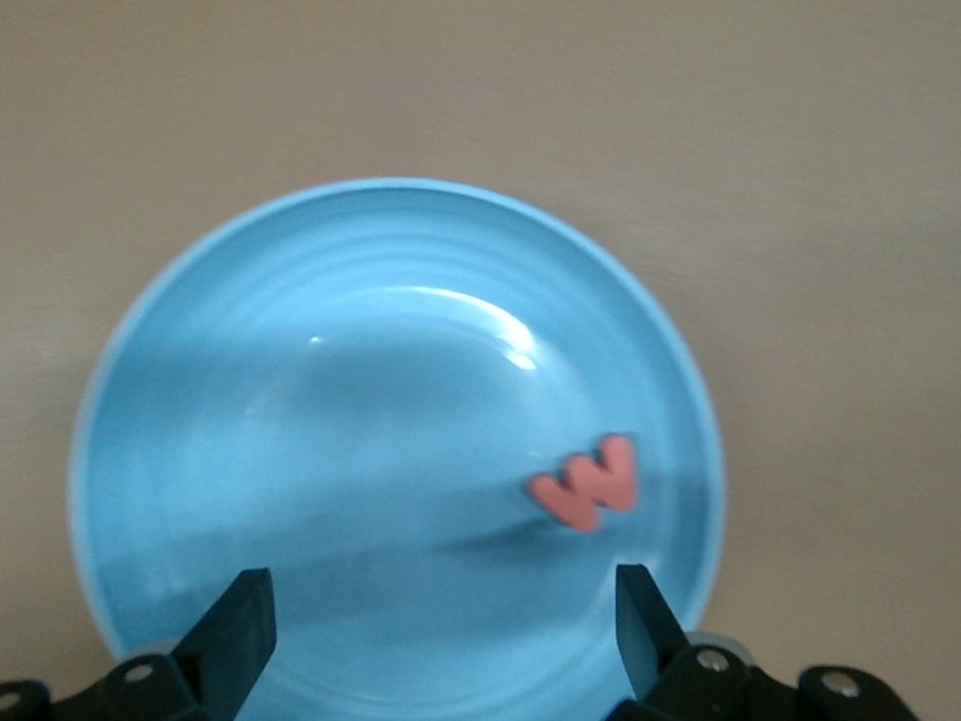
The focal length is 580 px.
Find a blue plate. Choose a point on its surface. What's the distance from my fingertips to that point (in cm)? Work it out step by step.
Where the fingertips would meet: pixel (445, 574), depth ~ 16.4 cm
Blue plate: pixel (328, 404), depth ~ 19.0 cm
Forward = object depth - fingertip depth = 19.0 - 16.4 = 2.6 cm
Right of the fingertips ~ -4.0 cm
Down from the fingertips ~ -4.6 cm
Distance = sqrt(forward**2 + right**2 + down**2) = sqrt(2.6**2 + (-4.0)**2 + (-4.6)**2) = 6.6 cm
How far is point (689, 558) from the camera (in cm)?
18.2
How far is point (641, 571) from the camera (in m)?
0.14
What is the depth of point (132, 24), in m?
0.19
